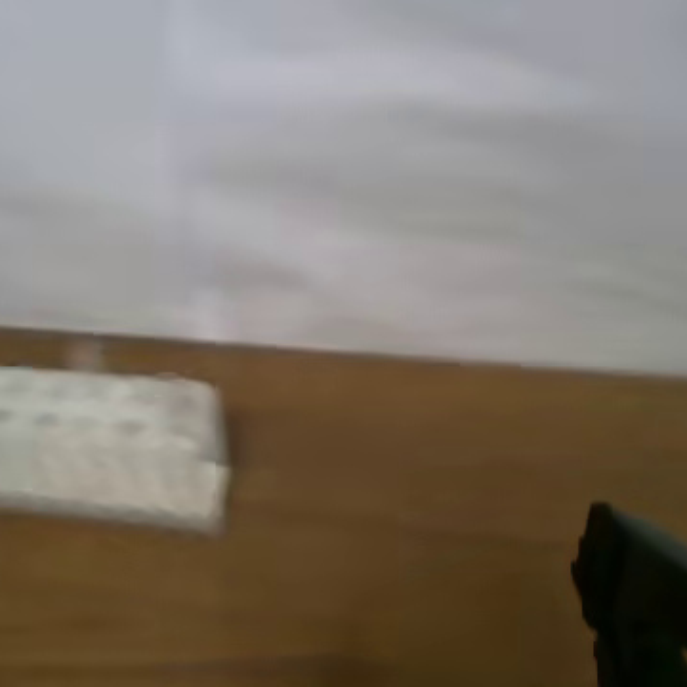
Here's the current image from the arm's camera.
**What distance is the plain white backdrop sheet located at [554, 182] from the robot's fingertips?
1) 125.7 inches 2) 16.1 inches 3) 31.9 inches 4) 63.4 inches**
2

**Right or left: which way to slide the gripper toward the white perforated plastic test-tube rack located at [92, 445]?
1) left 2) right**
1

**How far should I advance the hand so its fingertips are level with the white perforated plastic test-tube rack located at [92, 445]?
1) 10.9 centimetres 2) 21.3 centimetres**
2

